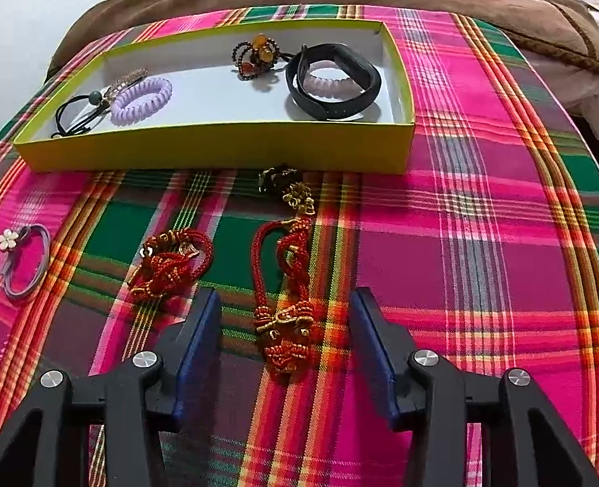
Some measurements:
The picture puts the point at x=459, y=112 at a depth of nineteen centimetres.
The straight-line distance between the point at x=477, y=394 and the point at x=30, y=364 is nineteen centimetres.
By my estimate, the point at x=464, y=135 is eighteen centimetres from the camera.
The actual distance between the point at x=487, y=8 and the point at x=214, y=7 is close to sixty-three centimetres.
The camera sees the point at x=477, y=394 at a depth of seven centimetres.
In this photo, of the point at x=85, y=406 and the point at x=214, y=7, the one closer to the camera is the point at x=85, y=406.
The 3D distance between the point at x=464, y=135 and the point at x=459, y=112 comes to three centimetres.
